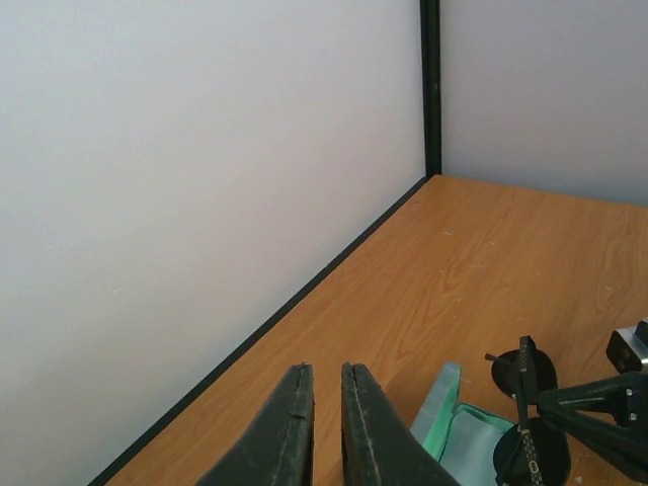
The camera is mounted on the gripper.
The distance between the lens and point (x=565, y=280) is 58.1 cm.
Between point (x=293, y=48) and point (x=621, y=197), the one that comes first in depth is point (x=293, y=48).
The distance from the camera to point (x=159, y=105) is 42.1 cm.
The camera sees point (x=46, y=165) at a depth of 35.5 cm.
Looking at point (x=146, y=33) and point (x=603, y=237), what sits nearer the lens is point (x=146, y=33).
